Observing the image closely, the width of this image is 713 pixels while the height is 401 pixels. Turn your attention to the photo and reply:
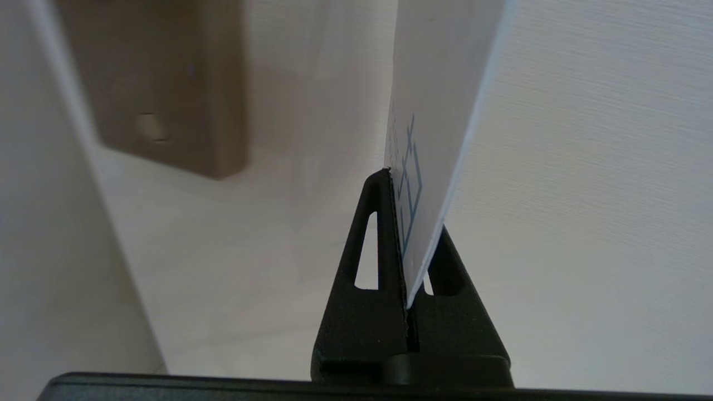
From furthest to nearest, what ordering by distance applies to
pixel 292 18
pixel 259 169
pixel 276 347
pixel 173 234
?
pixel 276 347 → pixel 173 234 → pixel 259 169 → pixel 292 18

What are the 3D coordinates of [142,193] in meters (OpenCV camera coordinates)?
(-0.124, -0.004, 0.208)

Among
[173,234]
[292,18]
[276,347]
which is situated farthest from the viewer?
[276,347]

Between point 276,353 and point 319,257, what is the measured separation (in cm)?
14.0

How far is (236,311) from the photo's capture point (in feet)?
0.889

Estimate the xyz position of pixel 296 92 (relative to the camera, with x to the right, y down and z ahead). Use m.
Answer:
(-0.025, -0.046, 0.152)

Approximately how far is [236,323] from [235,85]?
0.200m

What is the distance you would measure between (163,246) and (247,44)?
0.154 metres

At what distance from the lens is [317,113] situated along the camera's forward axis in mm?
156

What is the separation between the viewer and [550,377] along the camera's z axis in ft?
0.687

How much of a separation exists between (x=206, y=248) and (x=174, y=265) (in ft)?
0.129

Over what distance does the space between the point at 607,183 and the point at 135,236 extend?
263 mm

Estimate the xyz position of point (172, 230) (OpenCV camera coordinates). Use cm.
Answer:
(-11.5, 1.8, 22.5)

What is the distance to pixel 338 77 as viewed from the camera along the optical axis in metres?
0.147

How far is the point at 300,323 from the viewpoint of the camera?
0.868 ft

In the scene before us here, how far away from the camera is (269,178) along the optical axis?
0.598ft

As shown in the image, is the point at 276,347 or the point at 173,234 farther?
the point at 276,347

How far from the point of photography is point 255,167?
181mm

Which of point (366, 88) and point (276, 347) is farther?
point (276, 347)

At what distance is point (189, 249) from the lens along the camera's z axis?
0.235m

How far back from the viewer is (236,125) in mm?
163

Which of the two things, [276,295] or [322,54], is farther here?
[276,295]

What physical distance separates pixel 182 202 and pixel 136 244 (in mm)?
64
